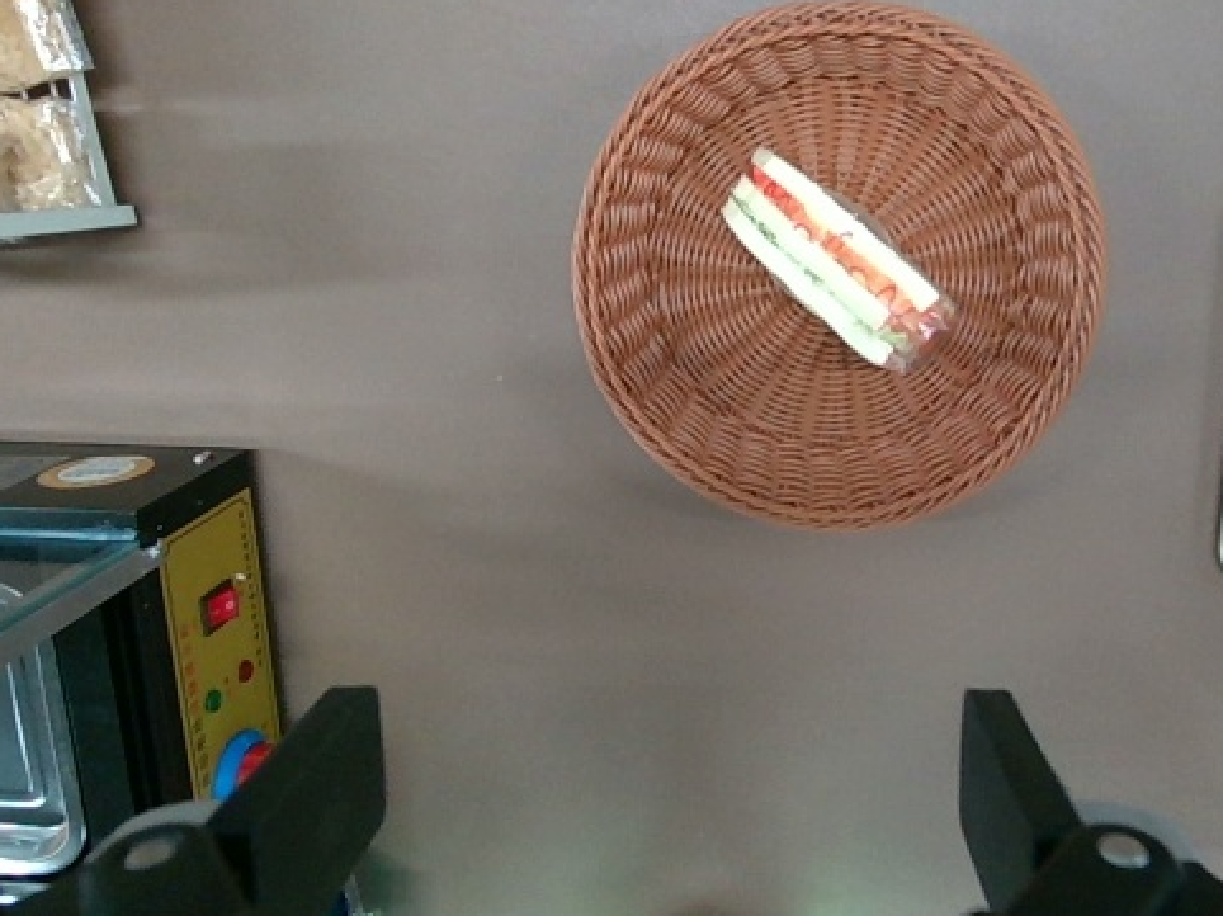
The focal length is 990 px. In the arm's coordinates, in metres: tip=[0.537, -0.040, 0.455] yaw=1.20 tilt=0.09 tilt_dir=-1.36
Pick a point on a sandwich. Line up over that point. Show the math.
Sandwich: at (841, 257)
Spot straight below the gripper: (784, 318)
Error right in the picture ≈ 0.032 m
Error up in the picture ≈ 0.044 m
Picture right, in the arm's axes = (cos(yaw), sin(yaw)) = (cos(1.20), sin(1.20)) = (0.362, 0.932)
Picture up, in the arm's axes = (-sin(yaw), cos(yaw)) = (-0.932, 0.362)
Move = error right × picture right + error up × picture up = 0.032 × (0.362, 0.932) + 0.044 × (-0.932, 0.362) = (-0.029, 0.046) m
Goal = tip + move = (0.537, -0.040) + (-0.029, 0.046) = (0.508, 0.006) m
Length of the move = √((-0.029)² + 0.046²) = 0.054 m
Lined up to begin with (within 0.02 m)? 0.054 ≥ 0.02, so no
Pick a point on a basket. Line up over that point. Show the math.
Basket: at (696, 402)
Spot straight below the gripper: (784, 318)
Error right in the picture ≈ -0.054 m
Error up in the picture ≈ -0.051 m
Picture right, in the arm's axes = (cos(yaw), sin(yaw)) = (cos(1.20), sin(1.20)) = (0.362, 0.932)
Picture up, in the arm's axes = (-sin(yaw), cos(yaw)) = (-0.932, 0.362)
Move = error right × picture right + error up × picture up = -0.054 × (0.362, 0.932) + (-0.051) × (-0.932, 0.362) = (0.028, -0.069) m
Goal = tip + move = (0.537, -0.040) + (0.028, -0.069) = (0.565, -0.109) m
Length of the move = √(0.028² + (-0.069)²) = 0.074 m
Lined up to begin with (within 0.02 m)? 0.074 ≥ 0.02, so no
